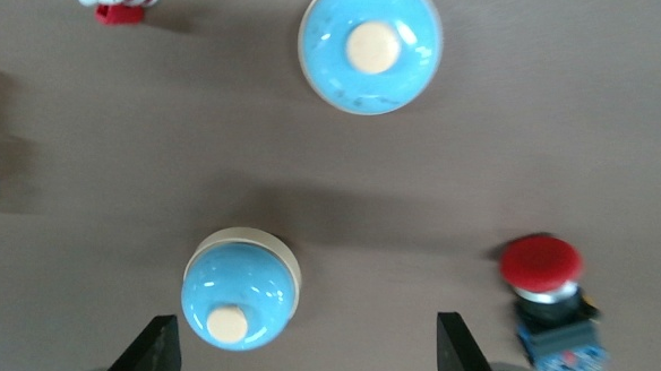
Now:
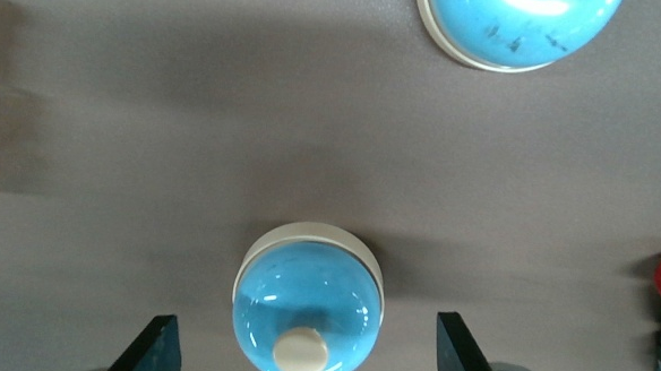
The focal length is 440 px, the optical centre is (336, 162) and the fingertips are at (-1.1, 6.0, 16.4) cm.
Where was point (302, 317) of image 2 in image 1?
[229, 298]
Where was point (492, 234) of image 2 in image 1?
[378, 231]
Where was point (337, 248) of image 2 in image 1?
[257, 246]
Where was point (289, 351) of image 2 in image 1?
[219, 323]
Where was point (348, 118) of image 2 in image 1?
[260, 149]
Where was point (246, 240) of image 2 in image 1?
[193, 242]
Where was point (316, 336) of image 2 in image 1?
[239, 312]
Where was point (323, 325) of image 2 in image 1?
[244, 303]
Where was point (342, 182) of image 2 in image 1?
[261, 196]
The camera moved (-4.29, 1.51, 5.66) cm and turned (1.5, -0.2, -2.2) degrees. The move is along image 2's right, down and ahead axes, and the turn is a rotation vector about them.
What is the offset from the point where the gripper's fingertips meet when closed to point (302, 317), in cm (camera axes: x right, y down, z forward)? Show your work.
Match in image 1: (229, 298)
Lens distortion: small
Without the rotation = (229, 298) rotated by (-1.5, 0.2, 2.2) degrees = (224, 306)
Shift in x = 224 - 302 = -78 px
Pixels from centre = 224 - 336 = -112 px
Depth = (focal length × move right - pixels from centre × move ahead) / shift = (440 × (-4.29) - (-112) × 5.66) / (-78) = (-1887.6 - (-633.92)) / (-78) = -1253.68 / (-78) = 16.1 cm
Right of the camera = (x - centre x) × depth / focal length = (302 - 336) × 16.1 / 440 = -1.2 cm
Down from the camera = (y - centre y) × depth / focal length = (317 - 162) × 16.1 / 440 = 5.7 cm
From the fingertips = (right, down, depth) - fingertips = (-1.2, 5.7, 16.1) - (-1.1, 6.0, 16.4) = (-0.1, -0.3, -0.3) cm
Between the fingers? yes
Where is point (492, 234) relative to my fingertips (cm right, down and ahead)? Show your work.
Match in image 1: (378, 231)
Lens distortion: small
Without the rotation = (378, 231) rotated by (-1.5, 0.2, 2.2) degrees = (377, 244)
Shift in x = 377 - 492 = -115 px
Pixels from centre = 377 - 336 = 41 px
Depth = (focal length × move right - pixels from centre × move ahead) / shift = (440 × (-4.29) - 41 × 5.66) / (-115) = (-1887.6 - 232.06) / (-115) = -2119.66 / (-115) = 18.4 cm
Right of the camera = (x - centre x) × depth / focal length = (492 - 336) × 18.4 / 440 = 6.5 cm
Down from the camera = (y - centre y) × depth / focal length = (234 - 162) × 18.4 / 440 = 3.0 cm
From the fingertips = (right, down, depth) - fingertips = (6.5, 3.0, 18.4) - (-1.1, 6.0, 16.4) = (7.6, -3.0, 2.0) cm
Between the fingers? no
